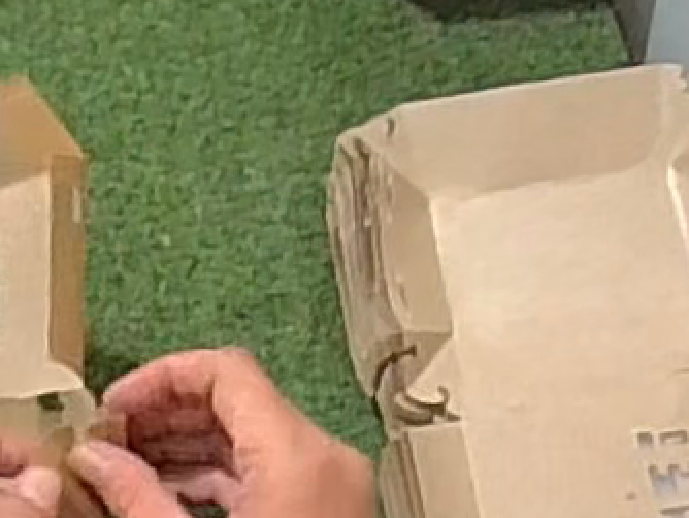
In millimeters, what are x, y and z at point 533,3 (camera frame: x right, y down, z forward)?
(109, -147, 801)

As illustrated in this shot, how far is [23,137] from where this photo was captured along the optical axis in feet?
1.71

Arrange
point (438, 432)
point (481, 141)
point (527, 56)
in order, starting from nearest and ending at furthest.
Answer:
point (438, 432)
point (481, 141)
point (527, 56)

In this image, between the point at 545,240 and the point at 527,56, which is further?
the point at 527,56

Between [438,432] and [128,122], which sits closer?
[438,432]

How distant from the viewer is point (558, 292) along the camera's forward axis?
689 mm

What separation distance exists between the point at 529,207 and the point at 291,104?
0.15 meters

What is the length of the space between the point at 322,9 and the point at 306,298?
0.617ft

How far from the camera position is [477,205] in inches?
27.72

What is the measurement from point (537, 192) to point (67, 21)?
0.937 feet

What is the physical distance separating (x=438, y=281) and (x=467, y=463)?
0.10 meters

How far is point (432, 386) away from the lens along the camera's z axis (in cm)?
65.6

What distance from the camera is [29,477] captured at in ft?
1.66

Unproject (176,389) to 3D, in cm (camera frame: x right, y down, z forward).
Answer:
(-6.1, 4.7, 50.6)

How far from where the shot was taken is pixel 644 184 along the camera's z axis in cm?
71.0

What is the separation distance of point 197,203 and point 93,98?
89 mm

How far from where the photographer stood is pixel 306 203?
28.83 inches

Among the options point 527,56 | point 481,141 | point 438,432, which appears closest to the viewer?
point 438,432

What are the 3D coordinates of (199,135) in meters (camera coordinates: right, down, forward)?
(-0.079, -0.067, 0.753)

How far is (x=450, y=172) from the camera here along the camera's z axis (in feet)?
2.32

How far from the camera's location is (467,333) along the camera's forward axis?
26.70 inches

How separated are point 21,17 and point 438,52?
0.24m
